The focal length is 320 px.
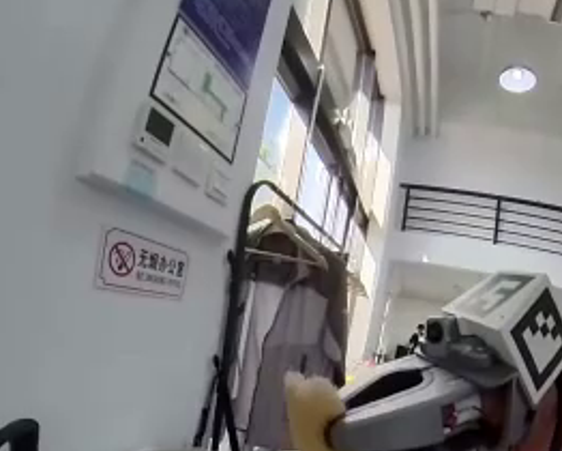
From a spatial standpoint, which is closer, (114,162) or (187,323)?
(114,162)

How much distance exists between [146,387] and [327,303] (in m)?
0.648

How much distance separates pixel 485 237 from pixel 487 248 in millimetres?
180

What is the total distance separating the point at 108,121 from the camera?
0.512 meters

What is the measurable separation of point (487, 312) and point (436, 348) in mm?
51

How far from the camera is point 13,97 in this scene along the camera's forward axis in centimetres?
39.4

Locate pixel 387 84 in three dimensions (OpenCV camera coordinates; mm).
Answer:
(1486, -2049, 4674)

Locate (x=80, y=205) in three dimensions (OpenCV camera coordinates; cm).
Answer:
(-33.4, -5.2, 50.6)

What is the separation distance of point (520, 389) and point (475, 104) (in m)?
6.490

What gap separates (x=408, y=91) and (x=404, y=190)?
5.092 feet

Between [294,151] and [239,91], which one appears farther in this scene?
[294,151]

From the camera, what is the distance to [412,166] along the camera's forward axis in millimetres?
5549

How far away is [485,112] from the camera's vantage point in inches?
208.40

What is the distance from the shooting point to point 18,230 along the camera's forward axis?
1.312 ft

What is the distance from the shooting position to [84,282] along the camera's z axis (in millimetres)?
504

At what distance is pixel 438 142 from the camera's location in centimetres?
549.3

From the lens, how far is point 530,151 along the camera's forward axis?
486.9cm

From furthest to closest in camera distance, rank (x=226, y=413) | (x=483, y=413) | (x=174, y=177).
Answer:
(x=226, y=413)
(x=174, y=177)
(x=483, y=413)

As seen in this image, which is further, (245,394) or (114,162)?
(245,394)

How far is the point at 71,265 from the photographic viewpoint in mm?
482

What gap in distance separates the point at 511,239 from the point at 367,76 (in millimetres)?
3231

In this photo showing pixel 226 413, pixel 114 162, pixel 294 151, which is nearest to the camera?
pixel 114 162

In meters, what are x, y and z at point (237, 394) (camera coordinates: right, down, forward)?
(-0.150, 0.571, 0.990)
